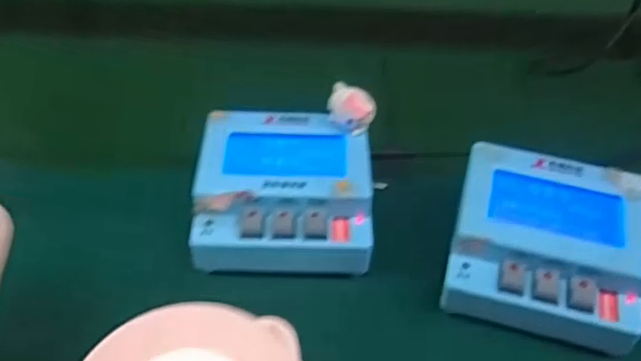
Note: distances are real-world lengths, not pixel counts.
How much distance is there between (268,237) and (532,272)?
144 mm

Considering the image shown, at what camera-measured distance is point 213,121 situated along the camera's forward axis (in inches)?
16.13

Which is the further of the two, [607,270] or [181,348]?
[607,270]

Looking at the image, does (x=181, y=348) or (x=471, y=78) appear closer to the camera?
(x=181, y=348)

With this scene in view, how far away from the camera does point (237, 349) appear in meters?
0.298

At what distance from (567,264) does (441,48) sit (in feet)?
0.941

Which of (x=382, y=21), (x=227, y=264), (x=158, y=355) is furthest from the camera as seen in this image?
(x=382, y=21)

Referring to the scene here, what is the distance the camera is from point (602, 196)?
37.4 cm

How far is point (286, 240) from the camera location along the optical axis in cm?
36.4

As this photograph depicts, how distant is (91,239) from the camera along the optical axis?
50.4cm

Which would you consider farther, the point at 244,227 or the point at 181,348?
the point at 244,227

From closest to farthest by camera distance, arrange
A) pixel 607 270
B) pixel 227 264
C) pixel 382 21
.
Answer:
pixel 607 270 < pixel 227 264 < pixel 382 21

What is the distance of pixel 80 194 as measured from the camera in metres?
0.508

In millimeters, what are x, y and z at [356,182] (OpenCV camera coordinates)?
(21, 1, 374)

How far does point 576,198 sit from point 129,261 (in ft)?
1.086

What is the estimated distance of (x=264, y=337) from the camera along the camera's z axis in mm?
302

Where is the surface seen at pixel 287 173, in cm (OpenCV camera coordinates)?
(-1.9, -0.4, 38.2)

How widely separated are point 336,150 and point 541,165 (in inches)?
4.81

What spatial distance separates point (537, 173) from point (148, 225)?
0.302 metres

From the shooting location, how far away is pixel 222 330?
30.3 cm

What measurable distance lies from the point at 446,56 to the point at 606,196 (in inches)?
9.75

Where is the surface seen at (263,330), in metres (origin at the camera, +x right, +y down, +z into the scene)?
(-0.026, 0.070, 0.304)

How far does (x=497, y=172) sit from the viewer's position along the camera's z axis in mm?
383
